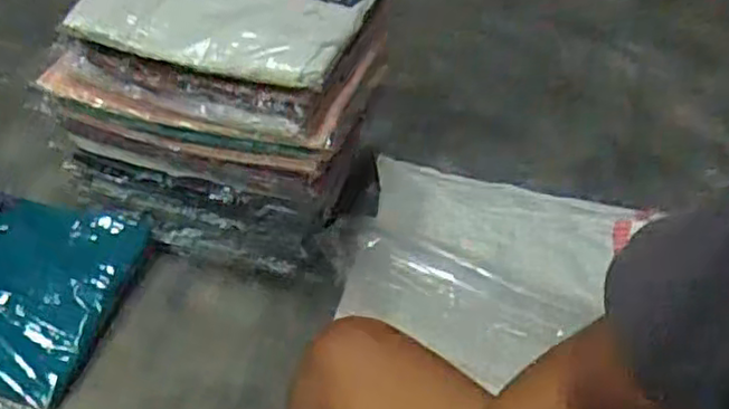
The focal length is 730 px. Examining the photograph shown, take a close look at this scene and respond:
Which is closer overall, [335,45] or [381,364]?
[381,364]

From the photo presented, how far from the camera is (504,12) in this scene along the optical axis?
1346mm

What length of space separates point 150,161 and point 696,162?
867 millimetres

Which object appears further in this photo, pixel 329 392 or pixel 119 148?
pixel 119 148

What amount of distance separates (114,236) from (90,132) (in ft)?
0.39

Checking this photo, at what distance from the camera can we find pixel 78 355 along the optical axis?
2.269 feet

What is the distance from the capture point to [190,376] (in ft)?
2.32

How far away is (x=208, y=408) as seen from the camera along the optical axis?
2.255 ft

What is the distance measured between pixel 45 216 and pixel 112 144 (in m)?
0.12

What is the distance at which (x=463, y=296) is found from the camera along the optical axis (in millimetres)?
845

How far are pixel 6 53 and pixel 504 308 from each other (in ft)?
2.87

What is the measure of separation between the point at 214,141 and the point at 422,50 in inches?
23.82

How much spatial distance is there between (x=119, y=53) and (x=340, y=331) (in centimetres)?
34.4

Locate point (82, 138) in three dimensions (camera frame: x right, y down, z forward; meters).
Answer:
(-0.312, -0.074, 0.786)

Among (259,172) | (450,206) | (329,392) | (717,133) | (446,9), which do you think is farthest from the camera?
(446,9)

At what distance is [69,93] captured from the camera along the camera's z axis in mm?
748

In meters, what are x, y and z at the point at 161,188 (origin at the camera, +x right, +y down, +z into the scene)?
(-0.226, -0.018, 0.800)

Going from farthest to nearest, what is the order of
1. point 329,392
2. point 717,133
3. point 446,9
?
point 446,9, point 717,133, point 329,392

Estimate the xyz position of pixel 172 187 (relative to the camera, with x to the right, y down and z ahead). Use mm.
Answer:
(-212, -19, 795)

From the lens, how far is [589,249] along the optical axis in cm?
93.7

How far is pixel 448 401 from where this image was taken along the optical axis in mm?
599

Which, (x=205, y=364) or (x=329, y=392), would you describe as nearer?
(x=329, y=392)

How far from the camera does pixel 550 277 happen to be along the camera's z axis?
893mm
